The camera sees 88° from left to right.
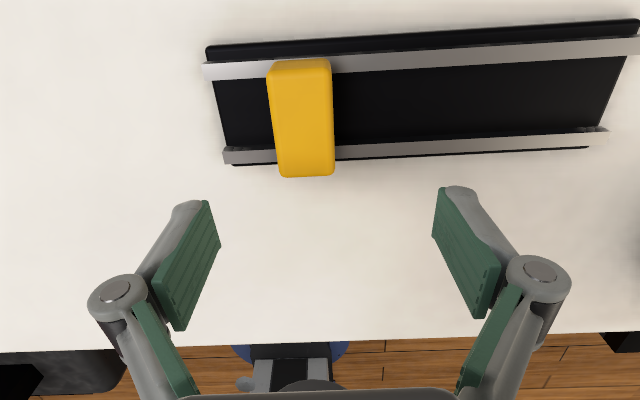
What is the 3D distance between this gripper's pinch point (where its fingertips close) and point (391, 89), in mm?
90

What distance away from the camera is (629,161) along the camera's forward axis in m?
0.213

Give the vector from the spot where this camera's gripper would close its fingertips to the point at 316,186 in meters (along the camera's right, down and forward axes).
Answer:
(-0.004, -0.017, 0.087)

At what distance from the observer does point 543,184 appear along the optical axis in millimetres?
222

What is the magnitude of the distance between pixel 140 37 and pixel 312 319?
247mm

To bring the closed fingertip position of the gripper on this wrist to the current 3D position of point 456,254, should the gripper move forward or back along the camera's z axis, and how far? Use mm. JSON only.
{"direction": "back", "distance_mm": 20}

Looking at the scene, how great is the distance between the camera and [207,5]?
166 mm

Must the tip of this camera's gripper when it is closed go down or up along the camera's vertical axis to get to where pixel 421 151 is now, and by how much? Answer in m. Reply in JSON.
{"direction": "up", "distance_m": 0.036}

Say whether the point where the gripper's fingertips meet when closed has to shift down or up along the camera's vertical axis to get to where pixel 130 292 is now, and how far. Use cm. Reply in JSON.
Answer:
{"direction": "down", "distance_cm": 1.7}

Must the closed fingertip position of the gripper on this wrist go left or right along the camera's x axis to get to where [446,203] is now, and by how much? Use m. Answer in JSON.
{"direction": "right", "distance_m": 0.045}

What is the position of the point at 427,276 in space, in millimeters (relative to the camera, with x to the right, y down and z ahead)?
(88, 62, 270)

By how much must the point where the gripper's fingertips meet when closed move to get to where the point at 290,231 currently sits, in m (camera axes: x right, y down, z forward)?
(-0.023, 0.015, 0.108)

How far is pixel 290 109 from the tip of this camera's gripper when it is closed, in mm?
56

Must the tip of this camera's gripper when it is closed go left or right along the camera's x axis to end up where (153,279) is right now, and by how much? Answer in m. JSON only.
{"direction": "left", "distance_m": 0.050}

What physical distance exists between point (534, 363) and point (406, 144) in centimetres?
200.6

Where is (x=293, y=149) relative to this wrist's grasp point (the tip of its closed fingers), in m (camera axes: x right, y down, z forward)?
(-0.015, -0.034, 0.029)

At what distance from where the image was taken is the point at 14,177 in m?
0.220

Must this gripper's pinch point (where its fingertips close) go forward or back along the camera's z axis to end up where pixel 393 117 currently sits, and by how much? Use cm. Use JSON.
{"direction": "forward", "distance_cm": 5.3}

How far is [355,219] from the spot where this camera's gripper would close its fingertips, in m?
0.105

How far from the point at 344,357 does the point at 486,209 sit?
1.616m
